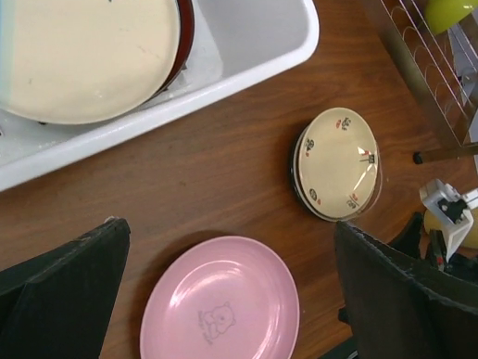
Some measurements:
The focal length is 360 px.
1. If a marble started at the pale plate at (64, 29) and rolled straight toward the right edge of the photo, would it cross the photo's centre line?
yes
2. Which direction of camera yaw, left or right, would take the pale plate at (64, 29) farther from the middle of the image?
right
